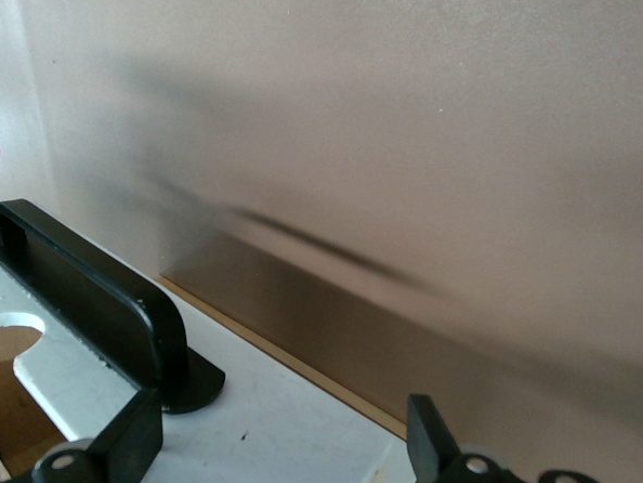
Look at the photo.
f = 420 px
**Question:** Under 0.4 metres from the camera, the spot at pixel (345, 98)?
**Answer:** Yes

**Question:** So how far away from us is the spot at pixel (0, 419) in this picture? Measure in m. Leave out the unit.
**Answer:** 0.343

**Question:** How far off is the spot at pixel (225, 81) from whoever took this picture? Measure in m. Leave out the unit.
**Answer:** 0.299

